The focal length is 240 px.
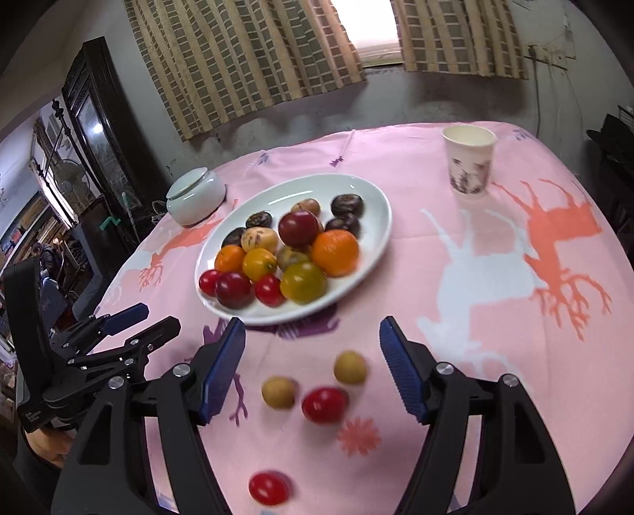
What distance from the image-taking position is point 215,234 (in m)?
0.345

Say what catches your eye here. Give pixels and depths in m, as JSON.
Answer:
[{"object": "paper cup", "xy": [470, 159], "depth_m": 0.220}, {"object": "white plate", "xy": [377, 222], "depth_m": 0.271}, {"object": "white lidded jar", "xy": [195, 195], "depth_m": 0.433}, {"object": "red tomato", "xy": [325, 404], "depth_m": 0.149}]

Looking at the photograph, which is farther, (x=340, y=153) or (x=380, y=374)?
(x=340, y=153)

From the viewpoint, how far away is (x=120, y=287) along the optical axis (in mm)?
398

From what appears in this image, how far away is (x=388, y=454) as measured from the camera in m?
0.126

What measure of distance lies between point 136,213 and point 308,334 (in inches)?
64.88

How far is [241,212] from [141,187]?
4.091 feet

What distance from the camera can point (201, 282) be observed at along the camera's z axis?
0.256 m

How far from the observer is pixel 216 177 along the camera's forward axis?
471mm

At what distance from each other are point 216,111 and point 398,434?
1194 millimetres

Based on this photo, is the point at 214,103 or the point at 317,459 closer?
the point at 317,459

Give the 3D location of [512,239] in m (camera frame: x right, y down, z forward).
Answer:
(0.213, -0.021, 0.197)

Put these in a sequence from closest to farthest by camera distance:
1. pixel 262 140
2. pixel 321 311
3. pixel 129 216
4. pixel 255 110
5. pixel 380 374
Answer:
pixel 380 374, pixel 321 311, pixel 255 110, pixel 262 140, pixel 129 216

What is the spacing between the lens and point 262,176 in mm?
477

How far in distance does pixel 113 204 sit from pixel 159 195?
0.473 meters

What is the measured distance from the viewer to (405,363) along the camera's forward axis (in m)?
0.083

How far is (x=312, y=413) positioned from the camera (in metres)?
0.149

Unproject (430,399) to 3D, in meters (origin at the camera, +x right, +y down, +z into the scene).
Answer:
(0.038, 0.046, 0.063)
